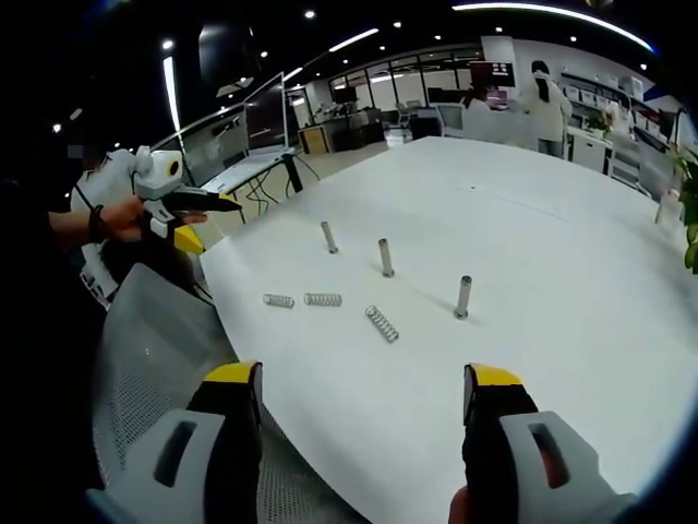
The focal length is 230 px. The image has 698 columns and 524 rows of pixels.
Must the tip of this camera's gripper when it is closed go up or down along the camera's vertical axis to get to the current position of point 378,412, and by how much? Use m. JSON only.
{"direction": "down", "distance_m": 0.074}

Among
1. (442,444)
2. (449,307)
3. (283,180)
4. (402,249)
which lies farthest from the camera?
(283,180)

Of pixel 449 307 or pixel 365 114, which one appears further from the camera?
pixel 365 114

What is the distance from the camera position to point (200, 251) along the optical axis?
9.11 inches

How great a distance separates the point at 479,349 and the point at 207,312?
41.4 cm

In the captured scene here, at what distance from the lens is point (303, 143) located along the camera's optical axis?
485.6 centimetres

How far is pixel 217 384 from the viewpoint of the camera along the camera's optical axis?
0.213ft

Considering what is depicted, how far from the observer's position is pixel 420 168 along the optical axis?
0.65 metres

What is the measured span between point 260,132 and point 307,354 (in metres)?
0.73

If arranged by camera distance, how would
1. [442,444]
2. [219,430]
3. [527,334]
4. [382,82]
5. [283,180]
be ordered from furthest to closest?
1. [382,82]
2. [283,180]
3. [527,334]
4. [442,444]
5. [219,430]

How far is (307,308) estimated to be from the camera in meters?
0.31

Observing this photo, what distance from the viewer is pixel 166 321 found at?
0.24 m

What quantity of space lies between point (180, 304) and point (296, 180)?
2.159 ft

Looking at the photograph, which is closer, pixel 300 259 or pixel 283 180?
pixel 300 259

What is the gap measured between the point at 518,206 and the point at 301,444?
541 mm

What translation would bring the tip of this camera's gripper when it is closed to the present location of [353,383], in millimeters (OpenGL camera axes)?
(-8, -57, -89)

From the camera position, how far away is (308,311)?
306mm

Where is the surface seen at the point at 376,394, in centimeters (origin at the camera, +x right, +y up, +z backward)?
(1.8, -12.4, -20.1)

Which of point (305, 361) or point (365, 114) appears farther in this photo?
point (365, 114)

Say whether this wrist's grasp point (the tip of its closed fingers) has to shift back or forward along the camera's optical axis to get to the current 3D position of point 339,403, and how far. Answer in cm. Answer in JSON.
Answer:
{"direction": "forward", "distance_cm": 7.5}

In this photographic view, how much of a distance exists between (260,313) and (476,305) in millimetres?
299

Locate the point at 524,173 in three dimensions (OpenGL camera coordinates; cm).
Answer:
(50.0, 28.4, -52.4)

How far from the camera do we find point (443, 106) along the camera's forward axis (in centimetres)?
186.8

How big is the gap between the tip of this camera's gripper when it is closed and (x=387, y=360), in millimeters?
111

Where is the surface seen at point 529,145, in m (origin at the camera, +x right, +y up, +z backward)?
(0.937, 0.665, -0.874)

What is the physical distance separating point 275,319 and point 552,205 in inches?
23.49

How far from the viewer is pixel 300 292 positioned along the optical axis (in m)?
0.34
